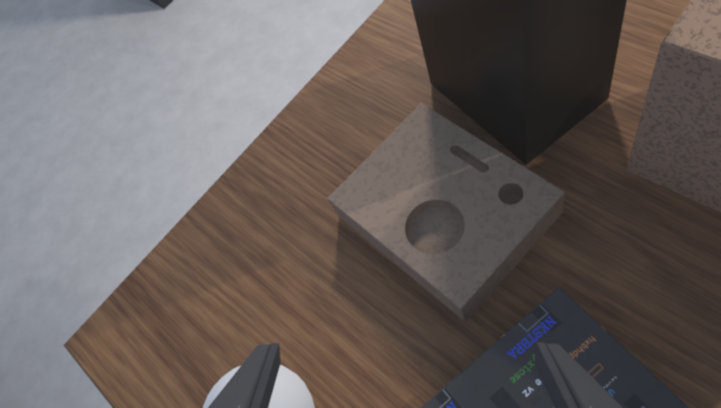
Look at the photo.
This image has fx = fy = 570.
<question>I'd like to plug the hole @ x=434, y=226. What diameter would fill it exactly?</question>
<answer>3.3 centimetres.</answer>
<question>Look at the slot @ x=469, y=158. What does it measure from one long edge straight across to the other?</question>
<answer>0.6 centimetres.</answer>
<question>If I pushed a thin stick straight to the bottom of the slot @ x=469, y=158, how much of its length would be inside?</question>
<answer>0.6 centimetres.</answer>
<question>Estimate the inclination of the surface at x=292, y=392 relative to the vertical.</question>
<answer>27 degrees.</answer>
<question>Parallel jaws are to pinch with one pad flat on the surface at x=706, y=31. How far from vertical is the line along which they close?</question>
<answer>0 degrees.</answer>
